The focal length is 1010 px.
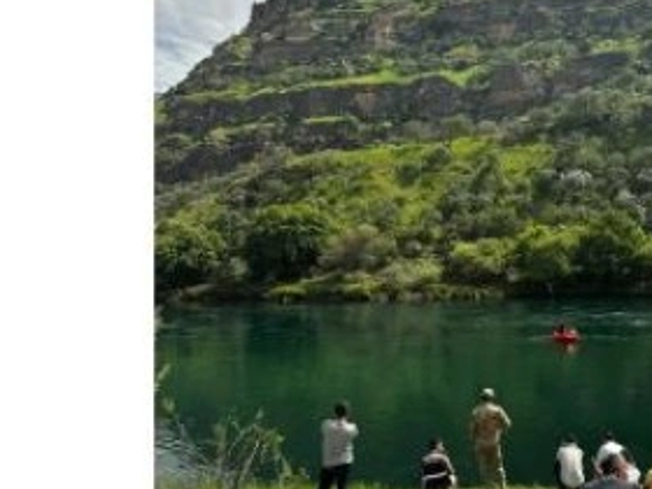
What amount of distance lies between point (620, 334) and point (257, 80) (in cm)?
3638

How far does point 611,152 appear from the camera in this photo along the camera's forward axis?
144 ft

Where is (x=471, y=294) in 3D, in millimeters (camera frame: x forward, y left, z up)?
(35352, -5050, -1763)

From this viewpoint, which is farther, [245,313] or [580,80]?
[580,80]

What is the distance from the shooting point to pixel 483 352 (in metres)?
27.0

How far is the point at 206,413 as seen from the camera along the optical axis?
23.2m

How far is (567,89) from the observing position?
51759 millimetres

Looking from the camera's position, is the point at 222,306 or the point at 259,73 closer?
the point at 222,306

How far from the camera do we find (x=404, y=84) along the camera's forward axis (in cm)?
5808

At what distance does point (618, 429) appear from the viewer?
59.3 feet

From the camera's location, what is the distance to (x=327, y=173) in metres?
46.9

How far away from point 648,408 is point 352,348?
454 inches

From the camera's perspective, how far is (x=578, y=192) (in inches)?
1576

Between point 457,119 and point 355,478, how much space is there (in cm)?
4097

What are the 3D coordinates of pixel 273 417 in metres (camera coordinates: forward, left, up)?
(21.53, 1.07, -3.60)

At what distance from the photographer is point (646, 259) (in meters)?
33.1

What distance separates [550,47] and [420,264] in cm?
2134

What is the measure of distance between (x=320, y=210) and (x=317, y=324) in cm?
772

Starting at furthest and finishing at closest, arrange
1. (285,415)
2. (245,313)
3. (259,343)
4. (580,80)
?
(580,80) > (245,313) > (259,343) > (285,415)

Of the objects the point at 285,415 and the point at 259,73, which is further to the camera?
the point at 259,73

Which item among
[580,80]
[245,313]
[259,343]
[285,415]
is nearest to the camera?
[285,415]

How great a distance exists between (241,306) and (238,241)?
251 centimetres

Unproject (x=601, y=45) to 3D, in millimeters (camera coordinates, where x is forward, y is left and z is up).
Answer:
(54278, -15041, 11011)
